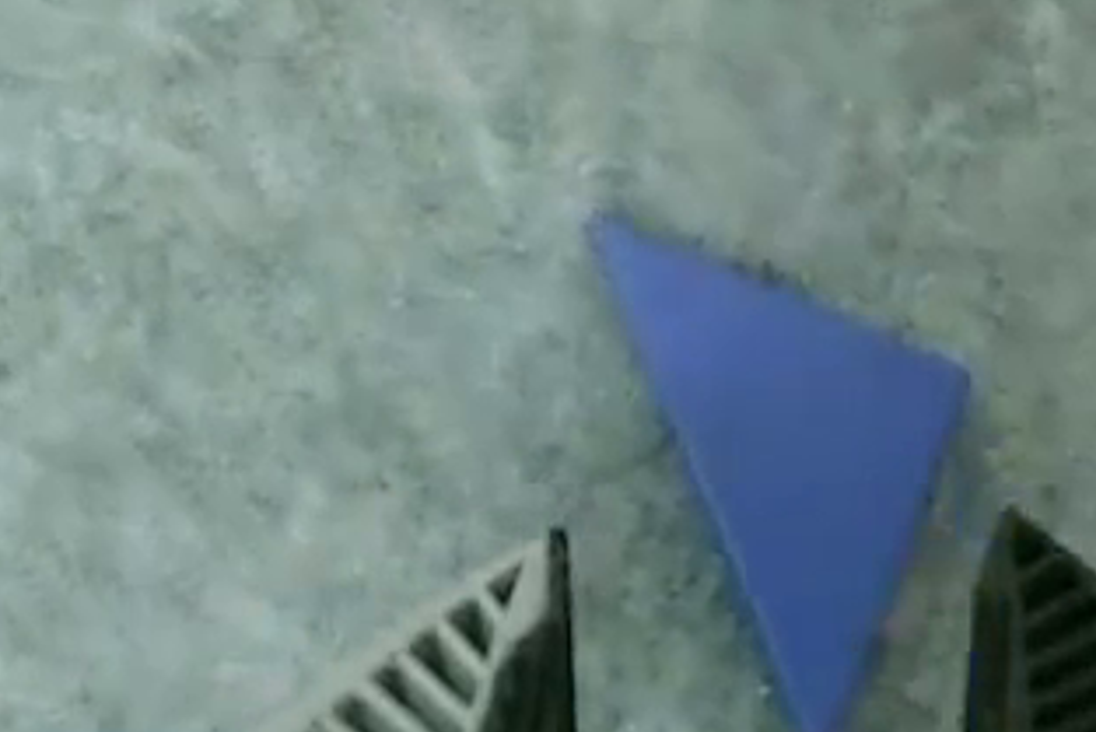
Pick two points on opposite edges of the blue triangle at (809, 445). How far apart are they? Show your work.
Physical size ≈ 3.4 cm
Edge pixels: (698, 492), (969, 378)
Size in the image = √((969 − 698)² + (492 − 378)²) = 294 px
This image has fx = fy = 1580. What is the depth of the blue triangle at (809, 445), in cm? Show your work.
Depth = focal length × physical size ÷ size in the image = 1580 × 3.4 ÷ 294 = 18.3 cm
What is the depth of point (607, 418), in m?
0.184
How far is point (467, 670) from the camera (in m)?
0.109
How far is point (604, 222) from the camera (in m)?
0.181
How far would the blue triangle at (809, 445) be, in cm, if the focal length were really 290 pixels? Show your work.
Depth = focal length × physical size ÷ size in the image = 290 × 3.4 ÷ 294 = 3.4 cm
